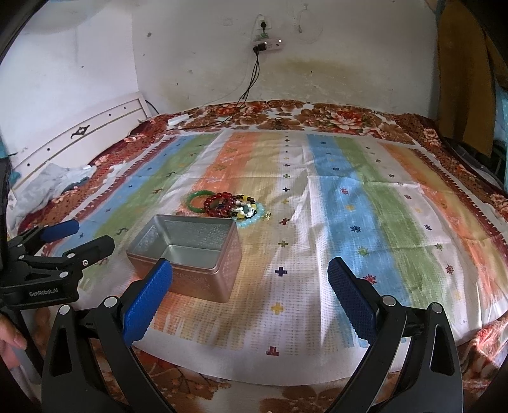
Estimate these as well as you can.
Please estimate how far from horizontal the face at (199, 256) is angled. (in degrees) 4
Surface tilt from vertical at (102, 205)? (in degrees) 90
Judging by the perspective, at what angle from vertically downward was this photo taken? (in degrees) 53
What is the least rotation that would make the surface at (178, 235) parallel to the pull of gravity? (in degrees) 4
